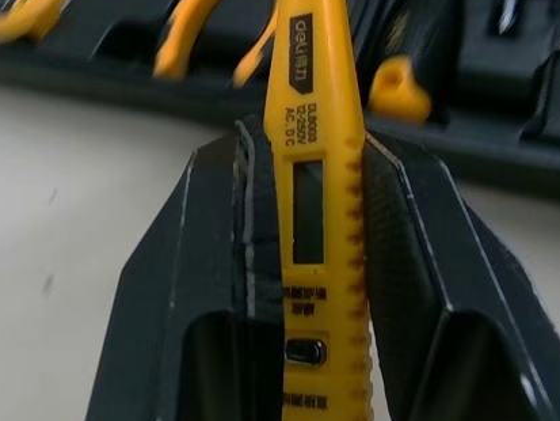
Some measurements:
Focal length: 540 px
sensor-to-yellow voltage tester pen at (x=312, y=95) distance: 9.0 cm.
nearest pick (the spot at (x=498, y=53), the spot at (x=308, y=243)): The spot at (x=308, y=243).
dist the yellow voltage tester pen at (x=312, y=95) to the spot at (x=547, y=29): 11.6 cm.
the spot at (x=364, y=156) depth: 8.6 cm.
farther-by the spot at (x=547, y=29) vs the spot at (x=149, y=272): 10.4 cm.
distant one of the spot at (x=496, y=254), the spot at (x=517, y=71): The spot at (x=517, y=71).
